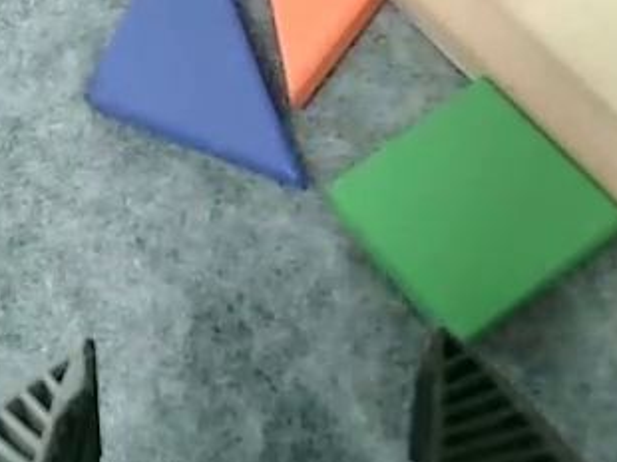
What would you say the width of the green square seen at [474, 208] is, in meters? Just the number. 0.037
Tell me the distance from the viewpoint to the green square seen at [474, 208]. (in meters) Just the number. 0.153
